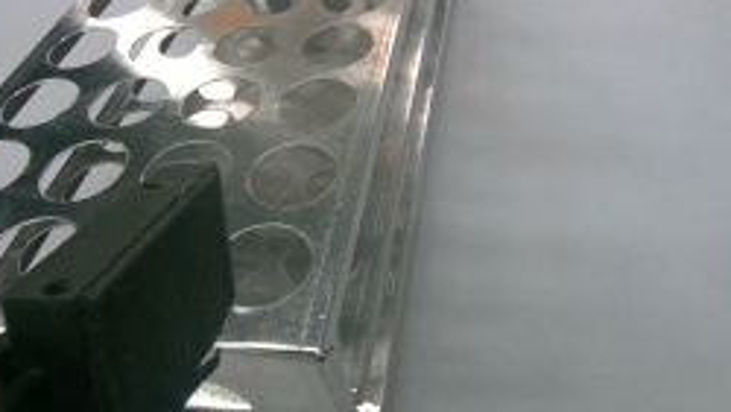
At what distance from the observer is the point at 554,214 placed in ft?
0.70

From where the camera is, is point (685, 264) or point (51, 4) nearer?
point (685, 264)

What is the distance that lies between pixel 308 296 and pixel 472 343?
0.08m

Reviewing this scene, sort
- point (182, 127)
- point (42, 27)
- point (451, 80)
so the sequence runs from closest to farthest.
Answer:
point (182, 127)
point (451, 80)
point (42, 27)

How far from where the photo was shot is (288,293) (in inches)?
4.67

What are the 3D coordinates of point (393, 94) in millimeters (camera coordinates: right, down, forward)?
(8, -29, 164)

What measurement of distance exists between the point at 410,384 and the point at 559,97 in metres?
0.14

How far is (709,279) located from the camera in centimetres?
18.7

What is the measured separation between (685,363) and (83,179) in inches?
6.35

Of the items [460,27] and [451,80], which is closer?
[451,80]

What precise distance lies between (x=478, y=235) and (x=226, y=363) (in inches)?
4.50

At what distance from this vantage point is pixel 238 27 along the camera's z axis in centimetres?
18.1

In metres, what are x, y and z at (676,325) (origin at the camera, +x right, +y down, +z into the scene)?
(0.091, 0.035, 0.178)

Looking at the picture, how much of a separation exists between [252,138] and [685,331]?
13.2 centimetres

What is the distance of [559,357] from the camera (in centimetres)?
17.8

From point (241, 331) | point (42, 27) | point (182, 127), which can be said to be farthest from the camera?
point (42, 27)

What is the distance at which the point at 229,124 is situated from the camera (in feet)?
0.50

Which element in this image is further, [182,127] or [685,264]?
[685,264]

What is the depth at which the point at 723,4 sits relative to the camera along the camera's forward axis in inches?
11.00

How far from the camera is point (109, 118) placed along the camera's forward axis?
0.16 m

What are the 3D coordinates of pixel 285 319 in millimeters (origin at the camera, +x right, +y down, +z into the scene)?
(-14, 20, 115)

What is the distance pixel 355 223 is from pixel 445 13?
0.584 ft

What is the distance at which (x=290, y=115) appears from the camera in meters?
0.15
